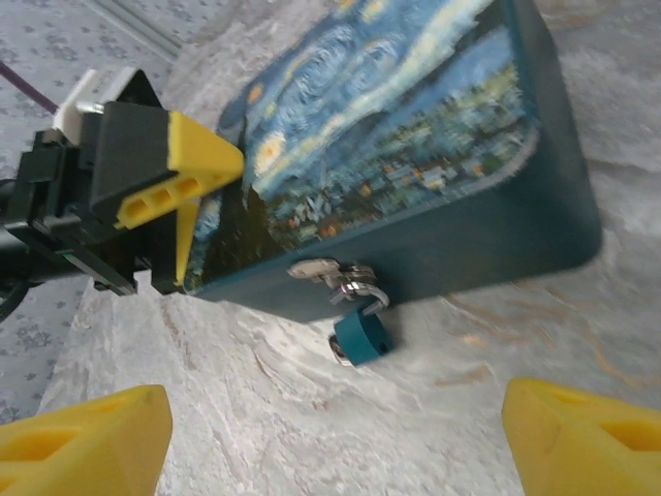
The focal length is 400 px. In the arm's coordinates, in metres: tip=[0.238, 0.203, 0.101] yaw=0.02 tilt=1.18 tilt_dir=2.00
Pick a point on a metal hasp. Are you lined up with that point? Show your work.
Metal hasp: pixel (328, 271)
Spot straight below the gripper: (501, 435)
Gap right in the image: about -0.025 m
Gap up in the image: about 0.054 m
Image right, in the arm's axes = (cos(yaw), sin(yaw)) = (cos(0.02), sin(0.02)) = (1.000, 0.020)
Image up, in the arm's axes = (-sin(yaw), cos(yaw)) = (-0.020, 1.000)
Move = gap right * image right + gap up * image up = -0.025 * (1.000, 0.020) + 0.054 * (-0.020, 1.000) = (-0.026, 0.053) m
Target = tip + move = (0.238, 0.203) + (-0.026, 0.053) = (0.212, 0.256) m
Length of the move = sqrt((-0.026)^2 + 0.053^2) = 0.059 m
Lined up (within 0.02 m)? 0.059 >= 0.02, so no
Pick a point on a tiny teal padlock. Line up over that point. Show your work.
Tiny teal padlock: pixel (362, 335)
Spot straight below the gripper: (501, 435)
Gap right in the image: about -0.043 m
Gap up in the image: about 0.044 m
Image right, in the arm's axes = (cos(yaw), sin(yaw)) = (cos(0.02), sin(0.02)) = (1.000, 0.020)
Image up, in the arm's axes = (-sin(yaw), cos(yaw)) = (-0.020, 1.000)
Move = gap right * image right + gap up * image up = -0.043 * (1.000, 0.020) + 0.044 * (-0.020, 1.000) = (-0.044, 0.043) m
Target = tip + move = (0.238, 0.203) + (-0.044, 0.043) = (0.194, 0.246) m
Length of the move = sqrt((-0.044)^2 + 0.043^2) = 0.062 m
Lined up to begin with (within 0.02 m)? 0.062 >= 0.02, so no
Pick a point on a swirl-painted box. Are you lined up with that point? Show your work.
Swirl-painted box: pixel (413, 135)
Spot straight below the gripper: (501, 435)
Gap right in the image: about 0.027 m, after correcting for the viewing angle (in raw pixels, the point is left of the landing spot)
Gap up in the image: about 0.075 m
Image right, in the arm's axes = (cos(yaw), sin(yaw)) = (cos(0.02), sin(0.02)) = (1.000, 0.020)
Image up, in the arm's axes = (-sin(yaw), cos(yaw)) = (-0.020, 1.000)
Move = gap right * image right + gap up * image up = 0.027 * (1.000, 0.020) + 0.075 * (-0.020, 1.000) = (0.025, 0.076) m
Target = tip + move = (0.238, 0.203) + (0.025, 0.076) = (0.263, 0.279) m
Length of the move = sqrt(0.025^2 + 0.076^2) = 0.080 m
Lined up (within 0.02 m)? 0.080 >= 0.02, so no
